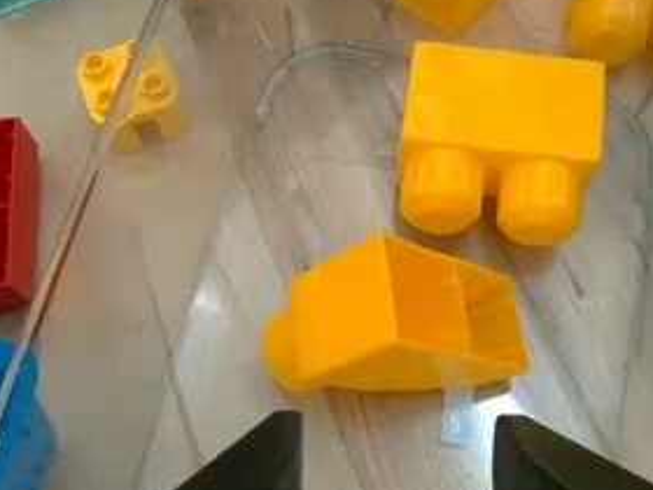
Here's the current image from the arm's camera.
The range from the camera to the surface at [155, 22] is 298 millimeters.
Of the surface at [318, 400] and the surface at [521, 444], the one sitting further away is the surface at [318, 400].
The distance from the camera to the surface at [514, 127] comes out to 245 millimeters.
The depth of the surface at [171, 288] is 265 millimeters.
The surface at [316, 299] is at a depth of 216 millimeters.
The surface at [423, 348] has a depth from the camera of 199 millimeters.
